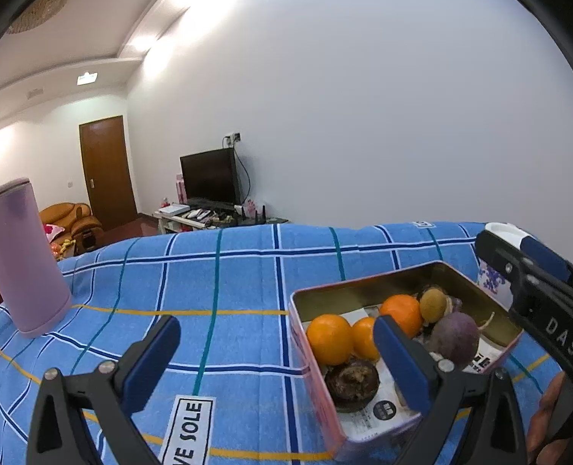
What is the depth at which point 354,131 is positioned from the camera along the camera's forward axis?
1160 millimetres

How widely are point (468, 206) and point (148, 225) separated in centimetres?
413.9

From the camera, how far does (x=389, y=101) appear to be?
38.41 inches

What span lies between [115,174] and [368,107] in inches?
168.14

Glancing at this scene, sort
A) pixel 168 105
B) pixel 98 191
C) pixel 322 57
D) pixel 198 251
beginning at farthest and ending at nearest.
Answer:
pixel 98 191, pixel 168 105, pixel 322 57, pixel 198 251

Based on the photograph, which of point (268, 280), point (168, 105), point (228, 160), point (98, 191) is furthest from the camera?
point (98, 191)

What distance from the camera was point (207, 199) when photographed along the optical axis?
6.434 ft

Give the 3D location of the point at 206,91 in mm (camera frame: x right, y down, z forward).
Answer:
(-708, -1314, 1759)

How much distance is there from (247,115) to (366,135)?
0.923 metres

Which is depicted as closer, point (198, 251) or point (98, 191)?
point (198, 251)

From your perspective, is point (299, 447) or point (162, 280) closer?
point (299, 447)

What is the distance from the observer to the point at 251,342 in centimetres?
20.8

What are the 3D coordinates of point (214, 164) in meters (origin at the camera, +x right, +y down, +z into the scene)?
(-0.570, -0.554, 1.751)

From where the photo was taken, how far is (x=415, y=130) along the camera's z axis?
94.6 cm

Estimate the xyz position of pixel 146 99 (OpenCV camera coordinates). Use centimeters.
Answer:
(-199.4, -201.5, 254.5)

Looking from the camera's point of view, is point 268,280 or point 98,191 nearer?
point 268,280

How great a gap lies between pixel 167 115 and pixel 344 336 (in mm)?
2975

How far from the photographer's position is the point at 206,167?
6.004 ft

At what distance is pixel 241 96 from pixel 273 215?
97.7 centimetres

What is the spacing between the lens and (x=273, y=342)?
0.209 m

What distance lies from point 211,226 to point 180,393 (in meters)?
1.534

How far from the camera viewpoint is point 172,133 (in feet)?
7.611

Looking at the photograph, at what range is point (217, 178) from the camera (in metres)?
1.786
